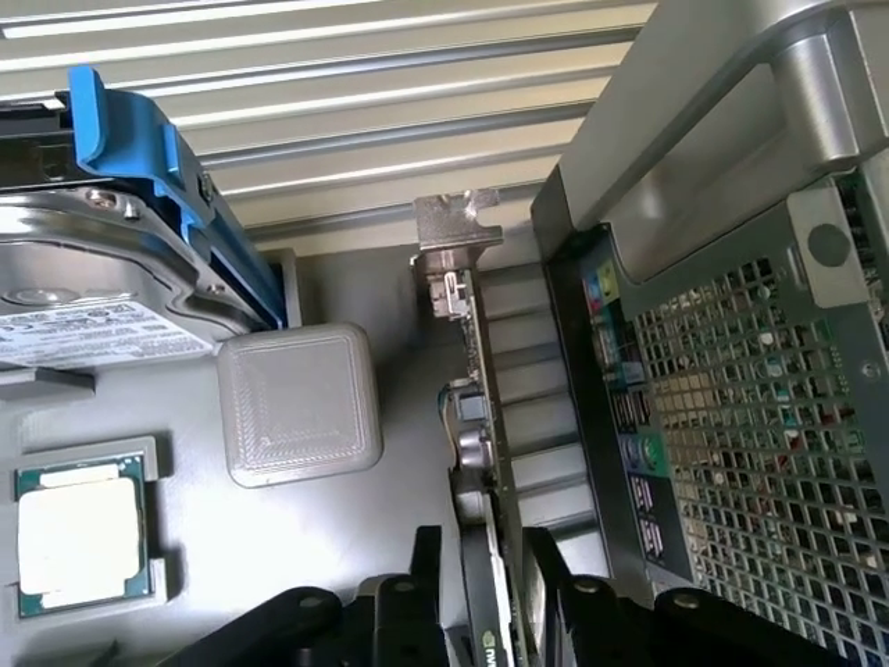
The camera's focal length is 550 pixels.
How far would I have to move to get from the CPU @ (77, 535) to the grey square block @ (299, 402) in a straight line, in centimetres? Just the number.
16.7
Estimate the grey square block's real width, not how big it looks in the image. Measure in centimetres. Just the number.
2.9
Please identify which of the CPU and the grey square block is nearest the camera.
grey square block
